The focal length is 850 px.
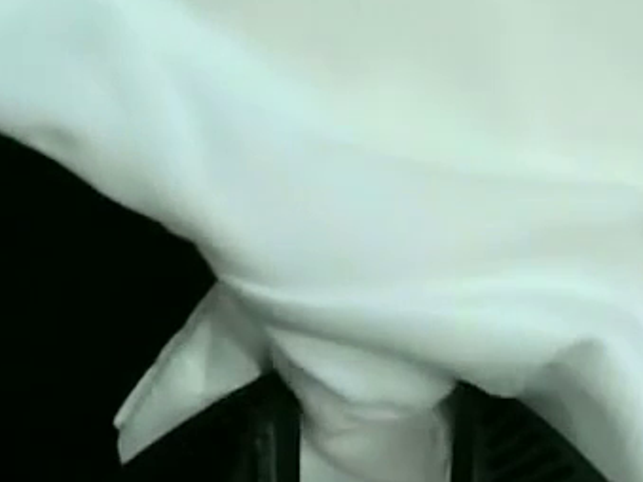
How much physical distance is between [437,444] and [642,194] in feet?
0.16

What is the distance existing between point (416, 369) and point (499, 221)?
0.082 feet

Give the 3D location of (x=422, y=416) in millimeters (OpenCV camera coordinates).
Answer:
(15, 27, 128)

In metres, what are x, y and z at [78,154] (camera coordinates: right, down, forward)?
(-0.033, -0.012, 0.118)

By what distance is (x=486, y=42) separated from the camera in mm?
122

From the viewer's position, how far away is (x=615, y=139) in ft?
0.41

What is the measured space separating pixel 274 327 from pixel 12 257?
0.129ft

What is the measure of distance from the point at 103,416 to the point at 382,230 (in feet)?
0.17

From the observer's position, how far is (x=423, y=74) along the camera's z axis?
12.3 centimetres

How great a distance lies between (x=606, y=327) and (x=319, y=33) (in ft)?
0.20

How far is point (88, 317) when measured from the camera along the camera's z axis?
12.8 centimetres

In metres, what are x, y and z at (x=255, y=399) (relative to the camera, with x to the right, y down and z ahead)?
(-0.009, 0.023, 0.122)

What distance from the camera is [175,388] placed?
126 mm

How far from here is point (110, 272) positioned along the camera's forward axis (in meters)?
0.13

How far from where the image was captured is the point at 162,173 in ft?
0.38

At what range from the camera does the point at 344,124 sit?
12.2 centimetres

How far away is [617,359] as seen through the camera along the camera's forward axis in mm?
124

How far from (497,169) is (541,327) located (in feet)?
0.08
